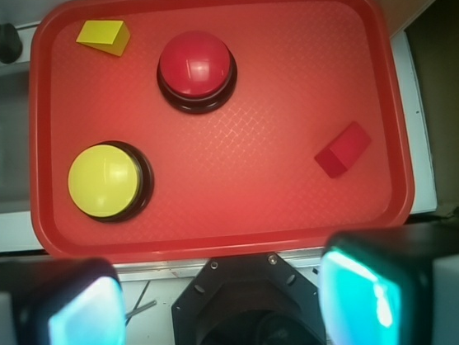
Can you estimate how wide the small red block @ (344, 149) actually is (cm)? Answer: roughly 3.7 centimeters
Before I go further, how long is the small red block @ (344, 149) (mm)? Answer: About 68 millimeters, I think.
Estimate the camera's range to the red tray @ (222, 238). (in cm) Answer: The camera is 31.6 centimeters from the red tray @ (222, 238).
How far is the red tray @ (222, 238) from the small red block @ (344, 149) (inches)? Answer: 6.8 inches or so.
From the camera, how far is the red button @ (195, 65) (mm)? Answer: Maybe 298 millimeters.
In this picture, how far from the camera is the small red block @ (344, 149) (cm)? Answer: Close to 31.2 centimeters.
